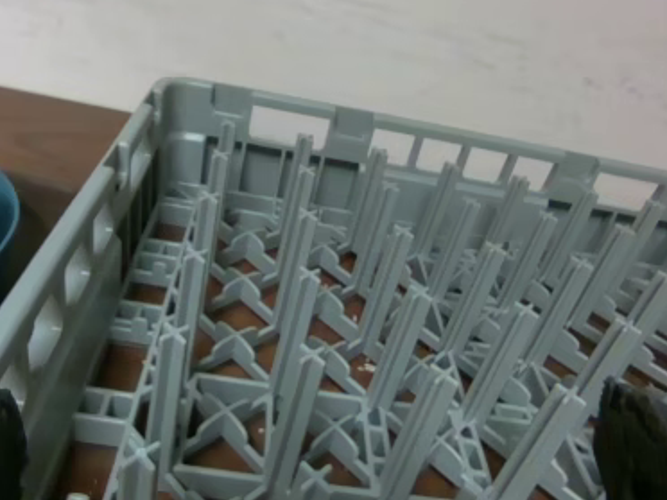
Would the point at [615, 495] be farther from the viewpoint than the point at [67, 34]? Return a boolean. -> false
distance camera the point at [76, 233] -> 24.0 cm
Depth of the point at [551, 370] from the viewer? -> 39.1 cm
So how far away from us is the point at [311, 95] in this picture? -> 57.9 cm
Which is the closer of the two, the point at [239, 362] or the point at [235, 52]? -> the point at [239, 362]
